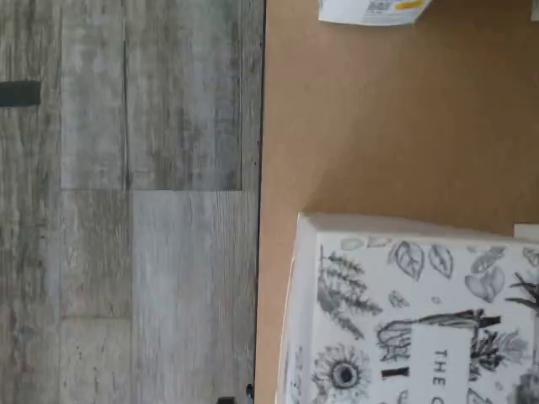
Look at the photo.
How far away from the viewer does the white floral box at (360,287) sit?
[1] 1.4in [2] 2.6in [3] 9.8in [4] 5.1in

[4]

